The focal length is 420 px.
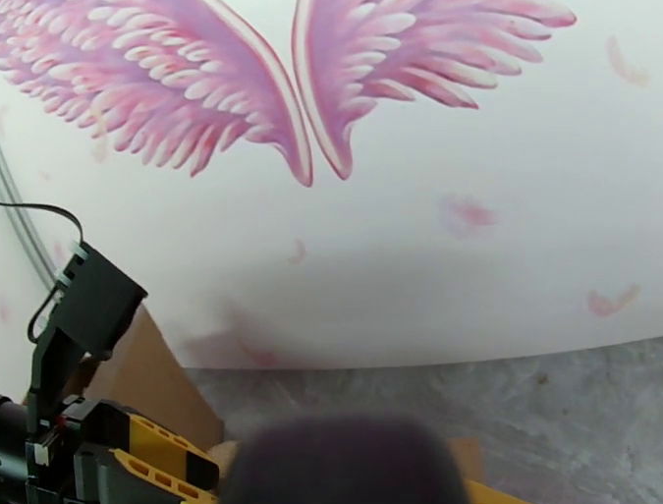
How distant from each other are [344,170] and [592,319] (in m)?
0.334

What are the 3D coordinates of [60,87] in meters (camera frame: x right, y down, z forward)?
(-0.394, -0.237, 0.450)

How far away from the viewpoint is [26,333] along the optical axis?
588 mm

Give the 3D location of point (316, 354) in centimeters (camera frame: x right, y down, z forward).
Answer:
(-2.1, 13.9, 55.8)

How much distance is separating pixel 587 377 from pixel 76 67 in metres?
0.760

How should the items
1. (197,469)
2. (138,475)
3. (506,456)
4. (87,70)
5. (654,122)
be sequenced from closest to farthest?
(138,475), (197,469), (654,122), (506,456), (87,70)

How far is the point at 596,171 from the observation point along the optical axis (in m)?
0.332

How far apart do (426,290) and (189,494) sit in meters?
0.361

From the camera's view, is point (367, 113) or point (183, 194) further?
point (183, 194)

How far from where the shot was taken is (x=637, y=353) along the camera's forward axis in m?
0.387

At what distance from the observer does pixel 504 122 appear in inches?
13.46

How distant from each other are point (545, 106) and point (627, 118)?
0.284 feet

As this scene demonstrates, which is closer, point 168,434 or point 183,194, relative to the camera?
point 168,434

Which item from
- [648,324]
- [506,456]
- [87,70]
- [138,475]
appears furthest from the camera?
[87,70]

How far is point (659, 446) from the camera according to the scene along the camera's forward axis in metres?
0.277

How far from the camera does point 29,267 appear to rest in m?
0.617

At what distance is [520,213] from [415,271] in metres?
0.131

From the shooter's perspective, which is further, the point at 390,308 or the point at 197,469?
the point at 390,308

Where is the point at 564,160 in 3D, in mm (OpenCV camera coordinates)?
(218, -89, 339)

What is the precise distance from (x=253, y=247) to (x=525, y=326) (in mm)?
338

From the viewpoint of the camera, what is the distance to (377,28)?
1.088ft

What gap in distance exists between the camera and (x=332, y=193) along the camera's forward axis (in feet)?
1.409

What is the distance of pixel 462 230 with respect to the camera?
409 mm
